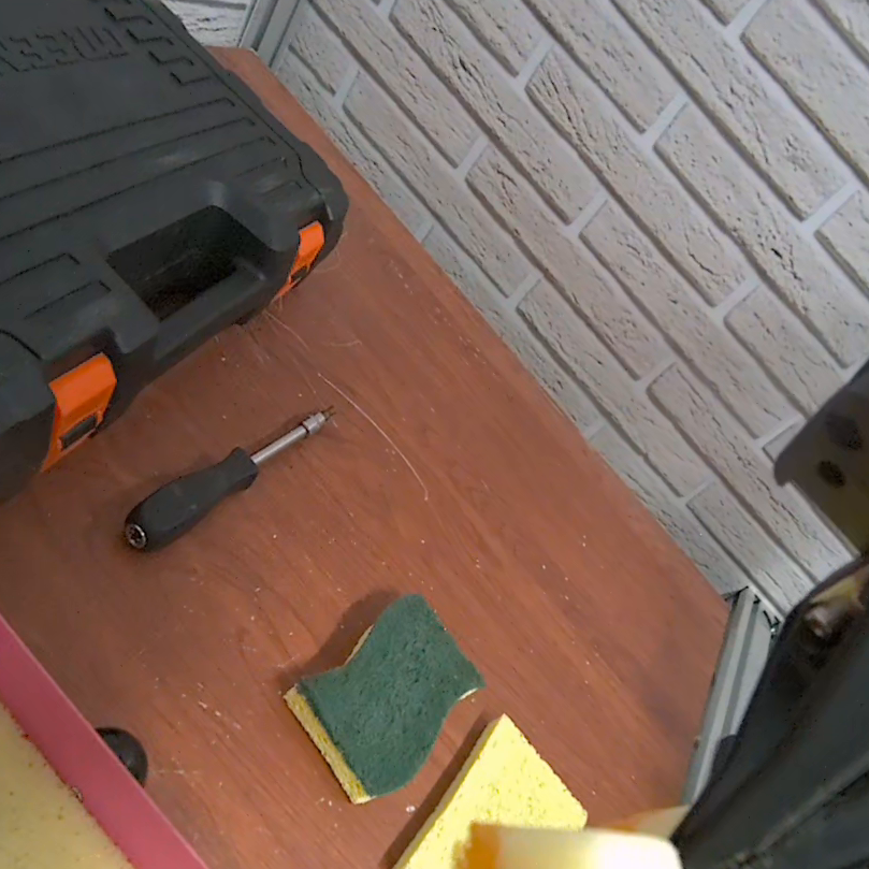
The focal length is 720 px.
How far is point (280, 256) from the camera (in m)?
0.448
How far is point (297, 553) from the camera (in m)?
0.426
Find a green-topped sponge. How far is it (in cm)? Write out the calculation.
Pixel: (374, 709)
Endpoints: (351, 655), (431, 750)
Span in the image = √((431 - 351)² + (750 - 655)²) = 124 px
Real span ≈ 6.3 cm
Distance = focal length · real span / span in the image = 720 · 6.3 / 124 = 36.6 cm
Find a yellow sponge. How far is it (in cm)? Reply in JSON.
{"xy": [510, 790], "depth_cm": 41.0}
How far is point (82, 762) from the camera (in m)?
0.253
